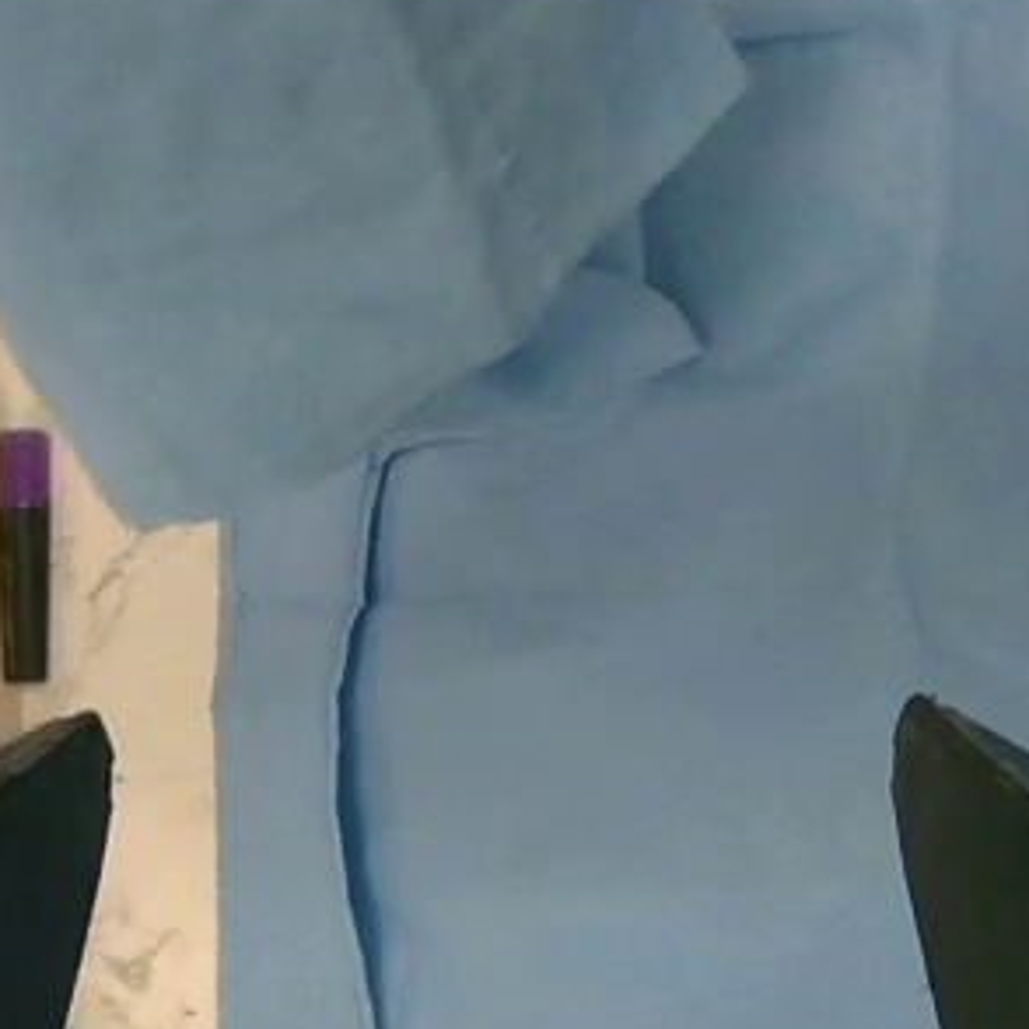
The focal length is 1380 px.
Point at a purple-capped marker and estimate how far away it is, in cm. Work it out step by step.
Position in the image: (22, 449)
Edge pixels: (24, 432), (24, 680)
Apparent span = 680 - 432 = 248 px
Real span ≈ 10.3 cm
Depth = focal length * real span / apparent span = 1380 * 10.3 / 248 = 57.3 cm
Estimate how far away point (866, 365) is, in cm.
31.6
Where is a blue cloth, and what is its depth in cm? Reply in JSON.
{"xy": [1020, 369], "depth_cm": 29.1}
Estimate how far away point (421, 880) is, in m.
0.41
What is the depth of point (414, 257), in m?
0.24
